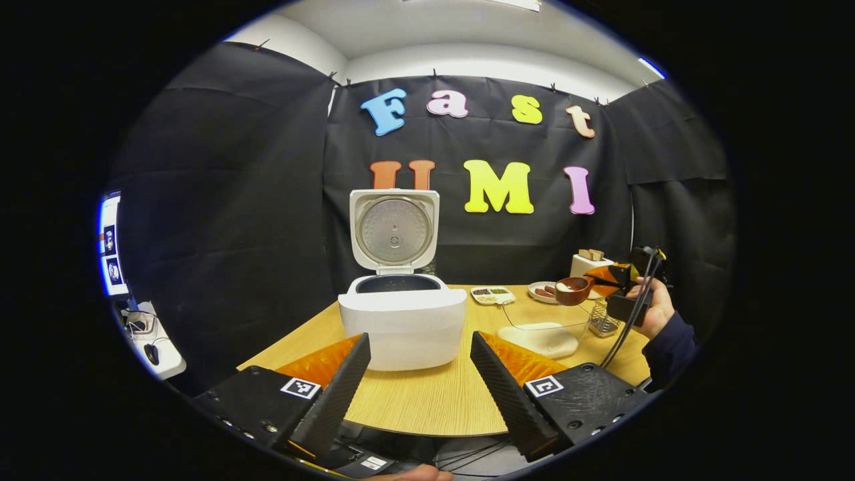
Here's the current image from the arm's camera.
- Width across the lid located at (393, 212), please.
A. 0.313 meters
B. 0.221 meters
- B
